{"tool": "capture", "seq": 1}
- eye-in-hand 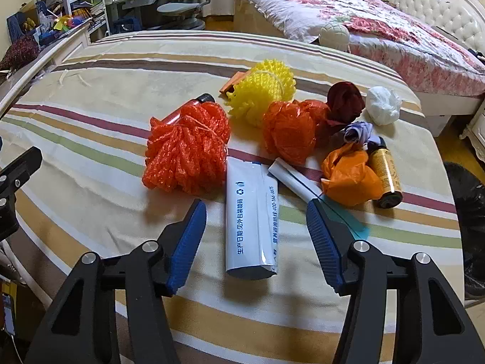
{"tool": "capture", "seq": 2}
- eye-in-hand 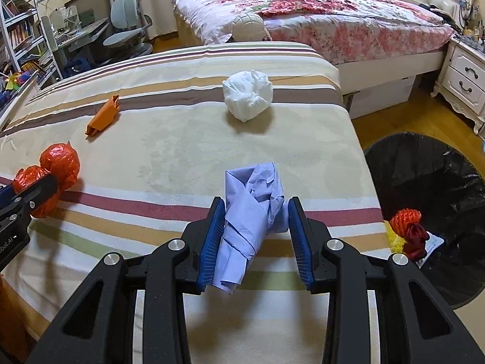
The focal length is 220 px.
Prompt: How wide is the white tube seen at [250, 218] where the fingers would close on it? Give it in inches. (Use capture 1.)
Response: 1.3

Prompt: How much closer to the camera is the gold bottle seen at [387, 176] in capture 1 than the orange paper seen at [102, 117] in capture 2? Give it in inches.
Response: 1.8

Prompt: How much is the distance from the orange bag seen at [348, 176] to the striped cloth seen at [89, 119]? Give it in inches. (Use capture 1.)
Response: 11.3

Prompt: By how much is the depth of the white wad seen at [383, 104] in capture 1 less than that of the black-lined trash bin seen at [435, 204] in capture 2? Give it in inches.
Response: 2.5

